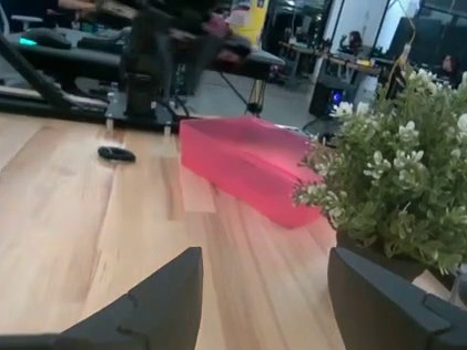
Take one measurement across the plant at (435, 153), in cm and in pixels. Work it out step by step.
True span ≈ 12.9 cm
Opposite edges: (407, 258), (453, 89)
Span in pixels = √((453 - 407)² + (258 - 89)²) = 175 px
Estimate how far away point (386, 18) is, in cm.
445.2
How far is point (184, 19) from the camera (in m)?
0.410
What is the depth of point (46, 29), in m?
0.971
